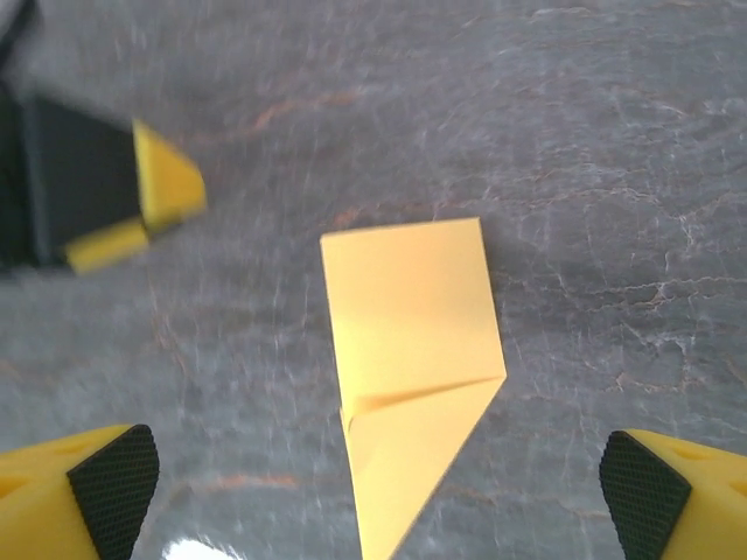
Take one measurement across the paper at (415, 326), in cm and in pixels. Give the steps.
Real span ≈ 14.9 cm
Opposite edges: (404, 227), (434, 489)
Span in the image = √((434 - 404)² + (489 - 227)²) = 264 px
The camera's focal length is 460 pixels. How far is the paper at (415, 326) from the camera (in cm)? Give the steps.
Distance from the camera = focal length · real span / span in the image = 460 · 14.9 / 264 = 26.0 cm
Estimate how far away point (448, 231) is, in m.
0.278
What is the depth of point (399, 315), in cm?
26.4
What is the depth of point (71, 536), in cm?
7.0
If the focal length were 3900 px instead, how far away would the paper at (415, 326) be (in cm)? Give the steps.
Distance from the camera = focal length · real span / span in the image = 3900 · 14.9 / 264 = 220.1 cm
